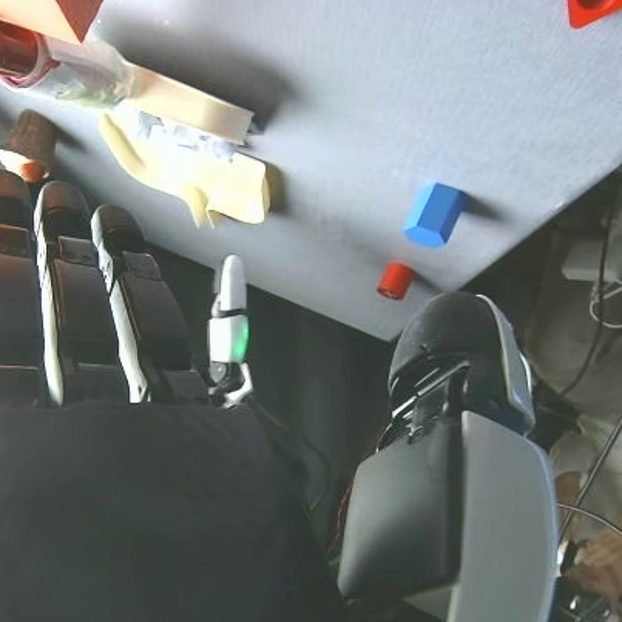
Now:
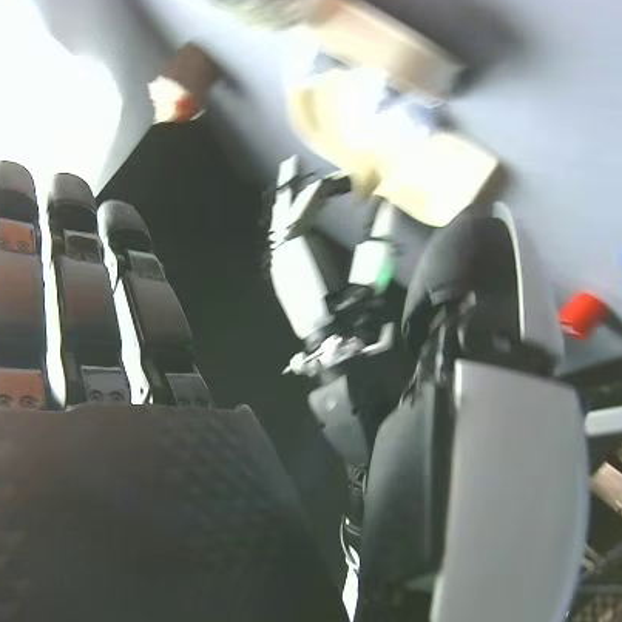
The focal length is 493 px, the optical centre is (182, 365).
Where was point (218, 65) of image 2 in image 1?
[55, 125]
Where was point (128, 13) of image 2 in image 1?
out of view
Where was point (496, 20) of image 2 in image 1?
[272, 80]
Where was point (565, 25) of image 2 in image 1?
[319, 80]
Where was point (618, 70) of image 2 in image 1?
[361, 106]
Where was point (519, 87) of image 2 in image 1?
[301, 123]
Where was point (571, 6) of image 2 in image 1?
[319, 68]
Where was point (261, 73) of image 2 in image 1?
[97, 130]
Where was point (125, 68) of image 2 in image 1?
out of view
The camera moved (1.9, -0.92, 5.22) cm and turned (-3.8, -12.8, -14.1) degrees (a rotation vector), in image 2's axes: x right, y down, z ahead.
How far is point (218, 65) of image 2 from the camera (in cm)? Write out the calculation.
In image 1: (55, 125)
Lens distortion: too large to triangulate
Depth ≈ 59.4 cm
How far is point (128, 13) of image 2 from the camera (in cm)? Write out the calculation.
In image 1: out of view, so can't triangulate
Depth ≈ 60.6 cm
